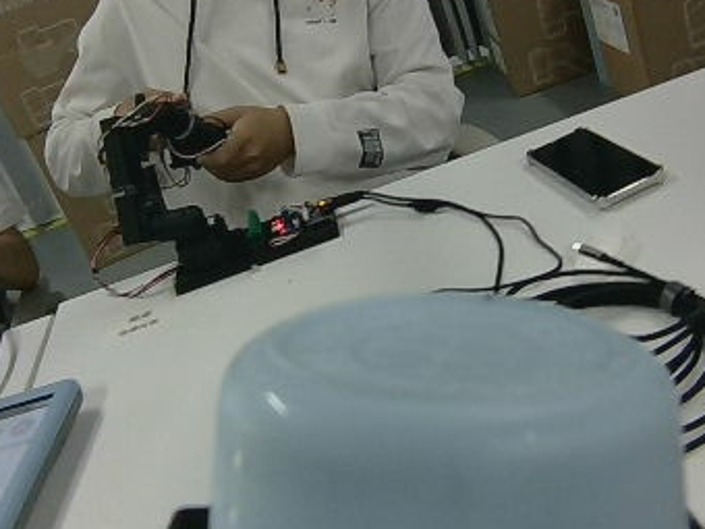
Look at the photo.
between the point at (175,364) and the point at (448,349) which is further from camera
The point at (175,364)
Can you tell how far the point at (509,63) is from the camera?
302.7 cm
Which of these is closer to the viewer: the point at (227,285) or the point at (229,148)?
The point at (227,285)
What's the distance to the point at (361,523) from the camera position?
10.5 cm
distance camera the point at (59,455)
90.3 cm
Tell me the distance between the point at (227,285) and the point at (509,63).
216.2 cm
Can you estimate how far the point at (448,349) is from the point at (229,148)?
115.4 cm
